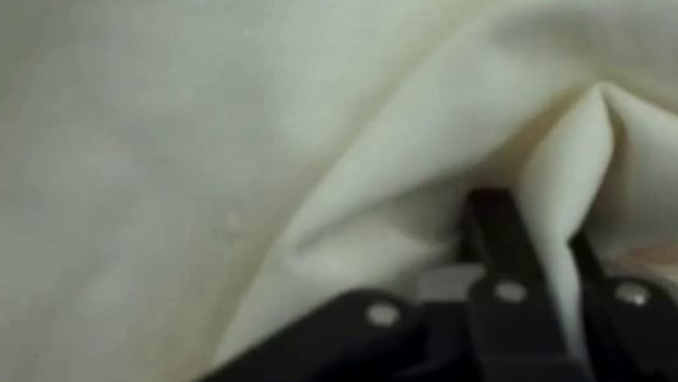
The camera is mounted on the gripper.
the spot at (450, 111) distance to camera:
15.5 centimeters
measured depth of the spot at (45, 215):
17.5 centimeters
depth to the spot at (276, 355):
11.0 centimeters
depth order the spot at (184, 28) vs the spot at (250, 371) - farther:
The spot at (184, 28)
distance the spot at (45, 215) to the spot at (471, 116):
8.4 centimeters
